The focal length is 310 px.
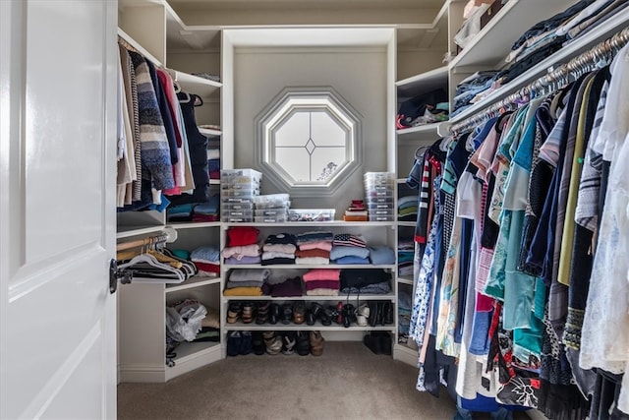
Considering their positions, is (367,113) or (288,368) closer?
(288,368)

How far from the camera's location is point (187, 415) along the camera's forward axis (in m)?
1.66

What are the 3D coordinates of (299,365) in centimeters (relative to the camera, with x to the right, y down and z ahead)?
(-10, 104, 211)

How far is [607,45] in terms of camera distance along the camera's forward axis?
77cm

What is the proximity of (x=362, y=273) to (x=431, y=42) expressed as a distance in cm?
183

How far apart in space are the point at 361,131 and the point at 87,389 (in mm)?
2260

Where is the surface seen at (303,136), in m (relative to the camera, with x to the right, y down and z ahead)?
(-0.10, -0.63, 2.68)

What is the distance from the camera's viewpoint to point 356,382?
1.93 meters

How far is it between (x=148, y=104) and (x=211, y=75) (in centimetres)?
119

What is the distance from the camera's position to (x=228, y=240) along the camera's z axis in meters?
2.27

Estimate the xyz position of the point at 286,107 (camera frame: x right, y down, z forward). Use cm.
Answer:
(-23, -84, 258)

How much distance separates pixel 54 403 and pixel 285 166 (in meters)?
2.21

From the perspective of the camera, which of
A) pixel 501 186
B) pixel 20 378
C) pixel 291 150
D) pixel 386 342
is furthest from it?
pixel 291 150

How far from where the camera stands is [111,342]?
893 mm

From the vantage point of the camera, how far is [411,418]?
5.30 feet

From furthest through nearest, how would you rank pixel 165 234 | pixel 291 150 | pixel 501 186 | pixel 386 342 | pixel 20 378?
pixel 291 150, pixel 386 342, pixel 165 234, pixel 501 186, pixel 20 378

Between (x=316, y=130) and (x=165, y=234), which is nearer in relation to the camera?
(x=165, y=234)

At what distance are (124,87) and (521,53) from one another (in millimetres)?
1510

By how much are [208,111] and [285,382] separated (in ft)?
6.56

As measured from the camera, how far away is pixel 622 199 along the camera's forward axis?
609 millimetres

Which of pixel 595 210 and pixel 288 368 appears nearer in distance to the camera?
pixel 595 210

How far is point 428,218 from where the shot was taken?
1678 millimetres

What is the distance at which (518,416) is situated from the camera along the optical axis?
163 cm
